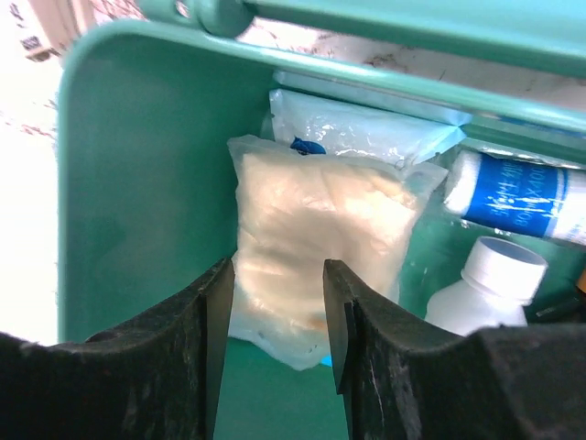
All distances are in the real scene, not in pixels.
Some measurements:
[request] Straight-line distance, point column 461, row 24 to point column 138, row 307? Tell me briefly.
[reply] Just about 13.7 cm.
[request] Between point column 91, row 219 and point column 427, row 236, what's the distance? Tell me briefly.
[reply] Roughly 15.1 cm in a straight line.
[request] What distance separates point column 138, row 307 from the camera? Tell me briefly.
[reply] Around 14.0 cm.
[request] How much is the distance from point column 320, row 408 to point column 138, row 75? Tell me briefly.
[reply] roughly 16.9 cm
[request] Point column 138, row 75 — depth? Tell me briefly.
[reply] It's about 9.8 cm away.
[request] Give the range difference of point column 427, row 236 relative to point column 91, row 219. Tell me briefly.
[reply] It's 7.9 cm deeper.
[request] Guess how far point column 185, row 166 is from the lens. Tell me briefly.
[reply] About 14.0 cm from the camera.
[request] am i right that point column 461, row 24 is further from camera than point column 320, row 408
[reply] no
